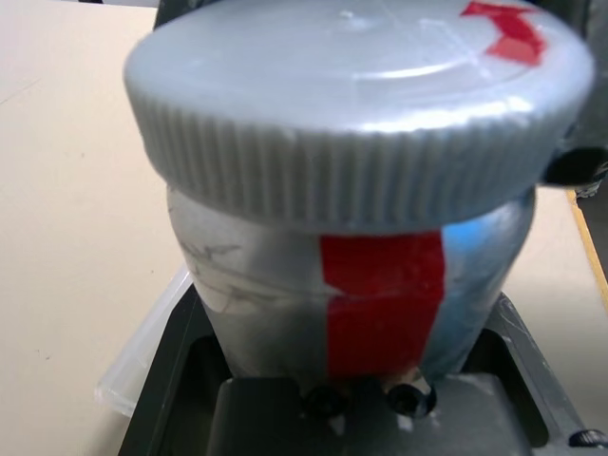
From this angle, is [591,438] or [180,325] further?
[180,325]

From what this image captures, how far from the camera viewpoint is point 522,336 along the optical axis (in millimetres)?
77

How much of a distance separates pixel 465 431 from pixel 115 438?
0.18m

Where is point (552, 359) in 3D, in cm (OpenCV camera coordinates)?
(14.4, 7.5, 21.5)

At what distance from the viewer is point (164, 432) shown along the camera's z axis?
0.214 ft

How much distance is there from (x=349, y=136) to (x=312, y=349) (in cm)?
3.5

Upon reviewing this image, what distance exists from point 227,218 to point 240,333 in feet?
0.08

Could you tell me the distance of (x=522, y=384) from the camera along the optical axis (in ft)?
0.23

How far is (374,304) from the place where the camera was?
5.5 centimetres

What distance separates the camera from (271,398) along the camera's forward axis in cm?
6.1

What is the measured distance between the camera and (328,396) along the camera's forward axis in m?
0.06

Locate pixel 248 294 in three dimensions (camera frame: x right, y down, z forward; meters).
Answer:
(-0.009, 0.010, 0.059)

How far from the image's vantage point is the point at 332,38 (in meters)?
0.05

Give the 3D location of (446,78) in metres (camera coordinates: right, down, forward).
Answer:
(0.018, -0.019, 0.047)

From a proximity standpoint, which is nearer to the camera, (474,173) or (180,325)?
(474,173)

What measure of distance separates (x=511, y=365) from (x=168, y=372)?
0.222 feet

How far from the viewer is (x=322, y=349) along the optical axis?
0.06 meters

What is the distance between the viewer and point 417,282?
0.06 meters

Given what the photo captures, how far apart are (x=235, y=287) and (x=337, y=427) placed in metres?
0.03

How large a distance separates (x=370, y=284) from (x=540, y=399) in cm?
4.1
